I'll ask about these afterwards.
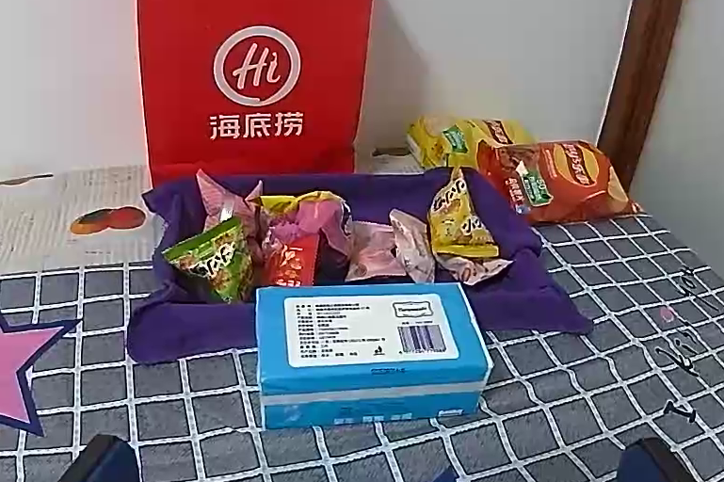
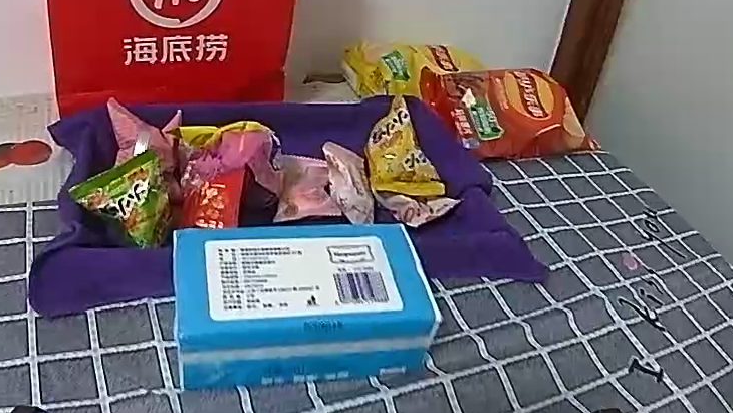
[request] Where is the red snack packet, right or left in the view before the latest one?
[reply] Right.
